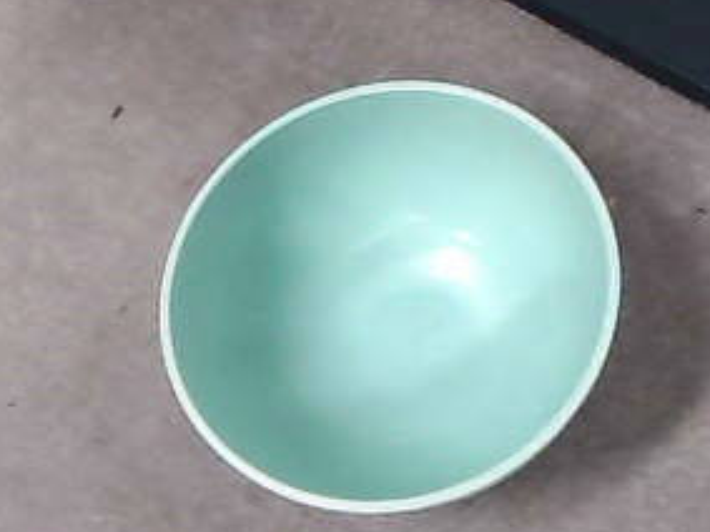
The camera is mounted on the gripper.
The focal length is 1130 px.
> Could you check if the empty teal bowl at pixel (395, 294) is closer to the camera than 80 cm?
yes
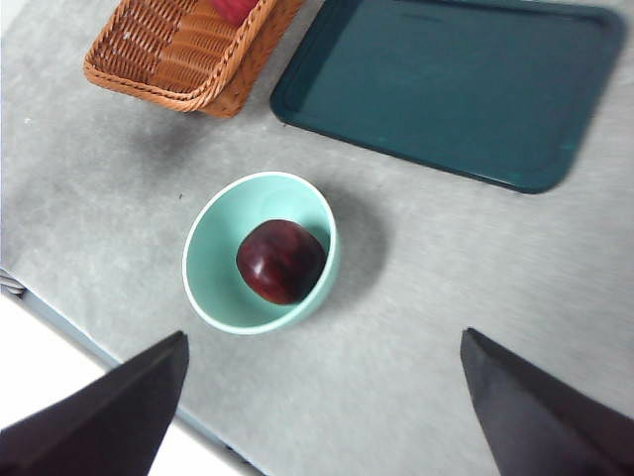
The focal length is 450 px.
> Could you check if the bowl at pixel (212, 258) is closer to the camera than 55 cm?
yes
